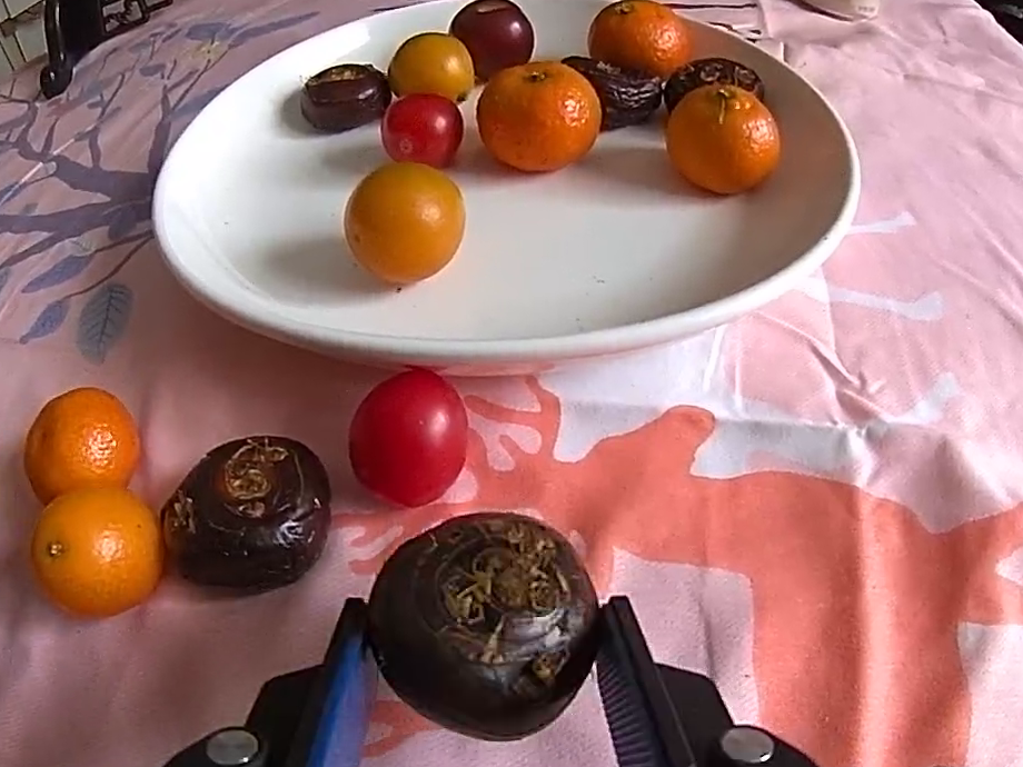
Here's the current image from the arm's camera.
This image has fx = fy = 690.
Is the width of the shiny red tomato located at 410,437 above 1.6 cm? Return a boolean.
True
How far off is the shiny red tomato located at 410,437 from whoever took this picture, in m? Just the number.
0.157
